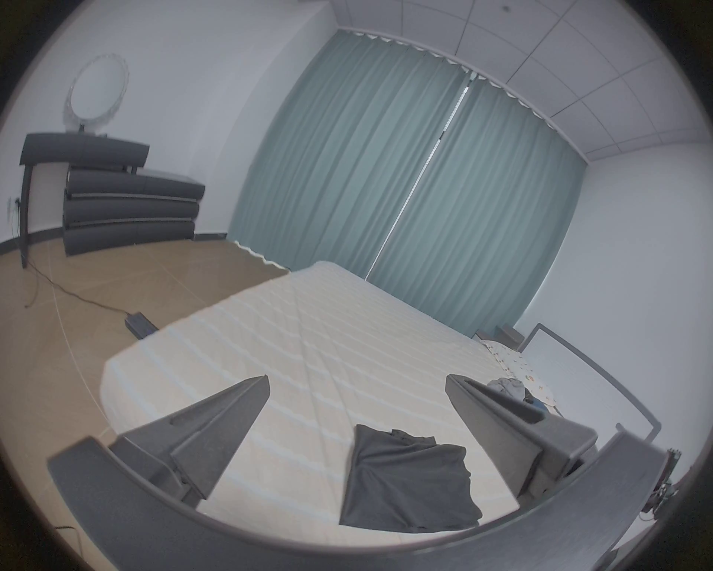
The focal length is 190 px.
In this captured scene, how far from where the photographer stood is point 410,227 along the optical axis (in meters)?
1.67

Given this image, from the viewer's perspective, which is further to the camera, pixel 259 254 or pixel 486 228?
pixel 259 254

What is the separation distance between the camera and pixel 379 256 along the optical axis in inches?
70.07

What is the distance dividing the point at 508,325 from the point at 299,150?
287.1cm

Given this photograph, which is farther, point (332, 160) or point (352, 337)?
point (332, 160)

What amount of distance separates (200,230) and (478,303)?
2.89m

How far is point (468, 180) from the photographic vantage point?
147.7cm

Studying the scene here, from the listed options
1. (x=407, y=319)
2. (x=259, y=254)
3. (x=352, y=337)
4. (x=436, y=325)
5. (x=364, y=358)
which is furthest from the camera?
(x=259, y=254)

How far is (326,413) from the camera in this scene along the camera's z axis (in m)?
0.36

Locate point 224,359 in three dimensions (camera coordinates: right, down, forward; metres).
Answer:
(-0.278, 0.157, 0.348)

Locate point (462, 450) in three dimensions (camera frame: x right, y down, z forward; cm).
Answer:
(29.1, 44.5, 37.7)

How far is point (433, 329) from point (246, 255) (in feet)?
6.34

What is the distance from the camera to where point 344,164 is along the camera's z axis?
1606 mm

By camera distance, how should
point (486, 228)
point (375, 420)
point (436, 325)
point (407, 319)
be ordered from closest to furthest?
point (375, 420) < point (407, 319) < point (436, 325) < point (486, 228)

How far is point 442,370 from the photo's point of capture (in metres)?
0.78

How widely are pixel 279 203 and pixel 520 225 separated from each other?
241.1 cm

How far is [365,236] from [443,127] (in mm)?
1301

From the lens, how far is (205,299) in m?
1.02

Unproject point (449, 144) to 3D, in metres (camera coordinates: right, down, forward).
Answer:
(0.872, -1.304, 1.413)

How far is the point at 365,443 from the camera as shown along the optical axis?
0.31m

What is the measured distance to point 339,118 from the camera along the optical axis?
58.96 inches

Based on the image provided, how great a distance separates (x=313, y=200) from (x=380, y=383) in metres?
1.70

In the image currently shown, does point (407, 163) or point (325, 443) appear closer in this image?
point (325, 443)
